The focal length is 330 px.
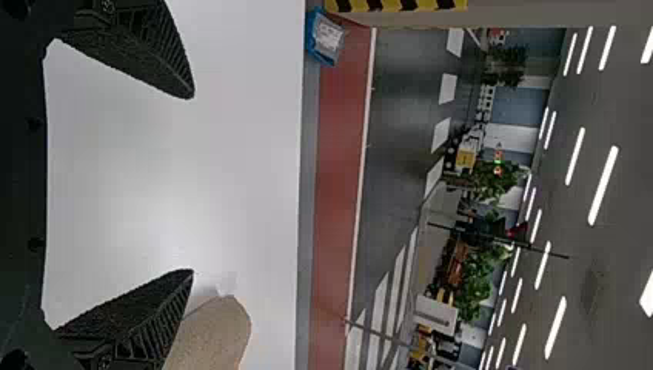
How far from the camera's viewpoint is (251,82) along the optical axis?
1.200ft

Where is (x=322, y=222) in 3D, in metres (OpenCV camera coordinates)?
(-0.030, 0.298, 2.549)

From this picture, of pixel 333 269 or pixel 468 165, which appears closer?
pixel 333 269

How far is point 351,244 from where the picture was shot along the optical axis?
3275 mm

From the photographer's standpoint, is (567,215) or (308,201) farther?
(567,215)

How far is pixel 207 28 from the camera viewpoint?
30.1cm

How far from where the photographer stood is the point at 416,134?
505.7 centimetres

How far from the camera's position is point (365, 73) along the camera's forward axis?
9.092ft

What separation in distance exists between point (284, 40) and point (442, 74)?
638.3 cm

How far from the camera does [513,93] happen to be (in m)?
13.13

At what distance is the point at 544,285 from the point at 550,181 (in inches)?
128.93

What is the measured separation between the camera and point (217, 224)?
1.205 ft

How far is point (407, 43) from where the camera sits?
12.123ft

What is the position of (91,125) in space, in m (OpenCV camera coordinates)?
(-0.168, -0.041, 0.236)

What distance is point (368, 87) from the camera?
2.88m

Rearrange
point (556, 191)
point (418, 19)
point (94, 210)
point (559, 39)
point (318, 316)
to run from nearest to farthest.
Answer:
point (94, 210) < point (418, 19) < point (318, 316) < point (556, 191) < point (559, 39)

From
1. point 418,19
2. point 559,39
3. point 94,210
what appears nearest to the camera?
point 94,210

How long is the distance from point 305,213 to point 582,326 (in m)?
4.89

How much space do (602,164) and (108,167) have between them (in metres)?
6.96

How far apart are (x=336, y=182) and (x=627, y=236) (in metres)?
3.90

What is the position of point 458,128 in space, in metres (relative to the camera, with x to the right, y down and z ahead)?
(3.868, -1.614, 9.789)

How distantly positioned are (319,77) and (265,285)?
1.81 metres

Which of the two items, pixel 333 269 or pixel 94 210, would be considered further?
pixel 333 269
